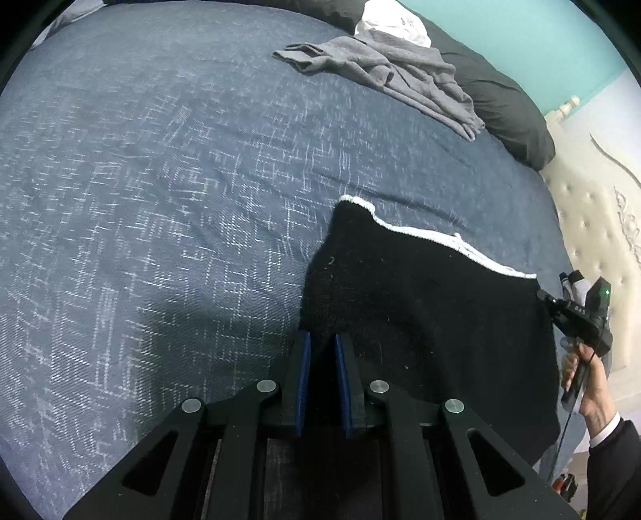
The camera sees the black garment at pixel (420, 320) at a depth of 6.1 in.
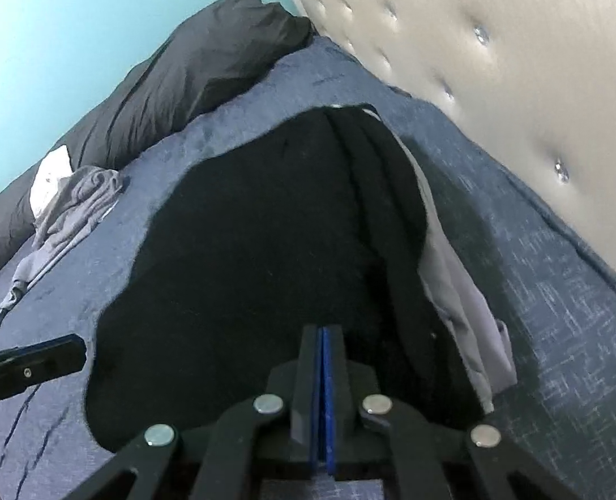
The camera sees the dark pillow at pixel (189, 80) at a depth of 32.7 in.
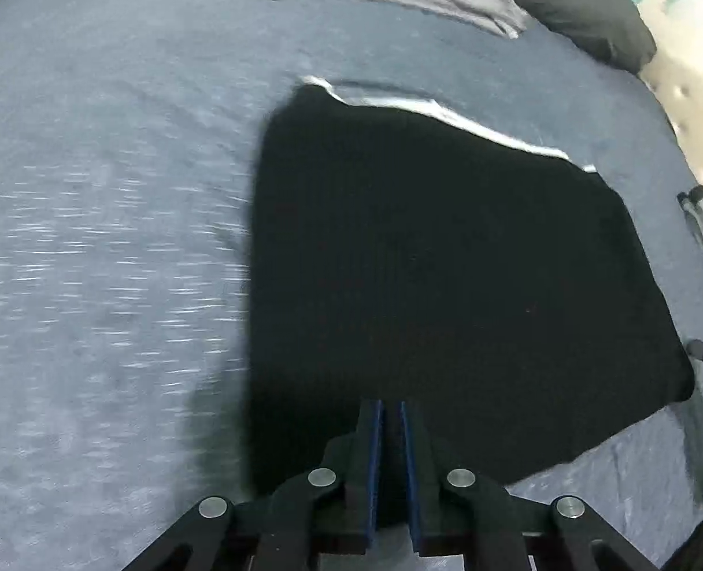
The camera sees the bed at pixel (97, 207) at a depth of 6.9 in.
